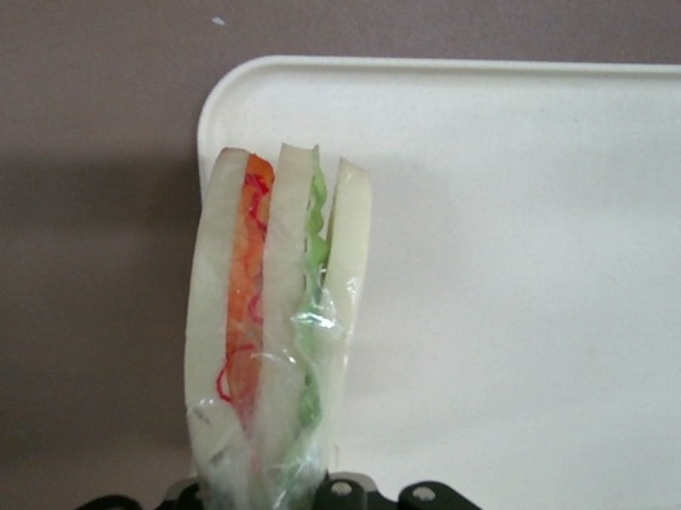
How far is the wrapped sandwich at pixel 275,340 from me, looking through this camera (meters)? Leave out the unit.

0.136

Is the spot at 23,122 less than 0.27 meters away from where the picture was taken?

yes

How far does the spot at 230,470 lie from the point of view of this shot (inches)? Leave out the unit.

4.7

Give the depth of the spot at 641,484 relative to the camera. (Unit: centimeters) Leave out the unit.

28.8

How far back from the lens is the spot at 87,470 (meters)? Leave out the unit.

0.257

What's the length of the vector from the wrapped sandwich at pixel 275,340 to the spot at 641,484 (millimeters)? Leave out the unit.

274

